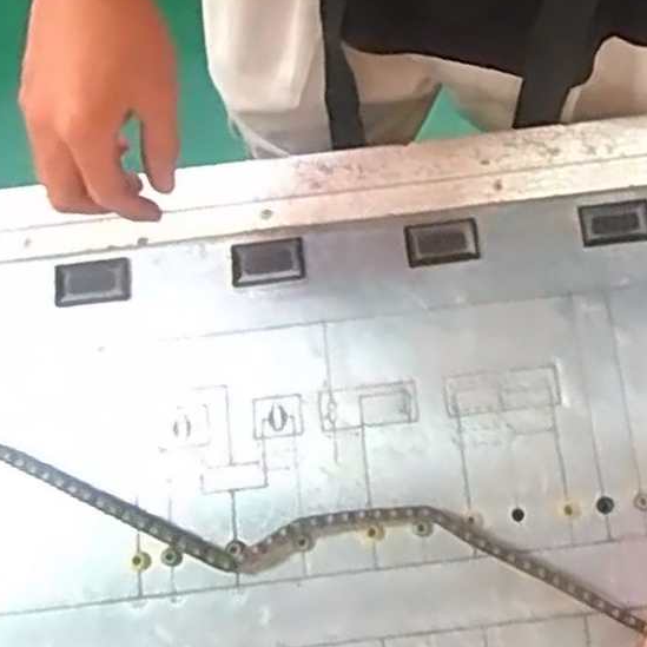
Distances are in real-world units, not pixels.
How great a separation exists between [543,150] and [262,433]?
0.266 metres

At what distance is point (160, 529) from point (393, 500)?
141 mm

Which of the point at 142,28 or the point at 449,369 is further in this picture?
the point at 449,369

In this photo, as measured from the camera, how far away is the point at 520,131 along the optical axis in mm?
627

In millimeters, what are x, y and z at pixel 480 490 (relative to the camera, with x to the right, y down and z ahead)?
(98, 104, 573)

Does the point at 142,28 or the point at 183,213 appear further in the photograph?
the point at 183,213

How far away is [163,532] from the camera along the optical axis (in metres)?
0.575

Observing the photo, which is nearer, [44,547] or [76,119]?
[76,119]

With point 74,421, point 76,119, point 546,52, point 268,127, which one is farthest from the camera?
point 268,127

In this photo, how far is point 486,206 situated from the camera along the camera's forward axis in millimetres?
616

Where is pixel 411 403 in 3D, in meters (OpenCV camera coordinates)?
(0.057, 0.051, 0.592)

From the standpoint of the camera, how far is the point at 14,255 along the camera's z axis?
64.6cm

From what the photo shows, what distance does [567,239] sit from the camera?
606 millimetres

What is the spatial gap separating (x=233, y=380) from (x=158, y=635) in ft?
0.526

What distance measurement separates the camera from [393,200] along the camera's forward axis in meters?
0.625

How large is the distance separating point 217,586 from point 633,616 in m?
0.248

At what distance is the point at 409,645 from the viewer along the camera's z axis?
55.3cm

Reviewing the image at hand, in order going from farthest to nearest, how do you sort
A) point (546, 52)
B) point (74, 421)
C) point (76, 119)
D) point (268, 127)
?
point (268, 127) → point (74, 421) → point (546, 52) → point (76, 119)

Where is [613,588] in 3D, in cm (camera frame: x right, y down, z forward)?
(17.6, 16.1, 55.3)

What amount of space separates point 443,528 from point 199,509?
15.1cm

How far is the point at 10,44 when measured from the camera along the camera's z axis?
1.732 meters

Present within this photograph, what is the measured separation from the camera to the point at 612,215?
1.992 feet

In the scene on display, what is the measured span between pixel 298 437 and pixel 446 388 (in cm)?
9.9
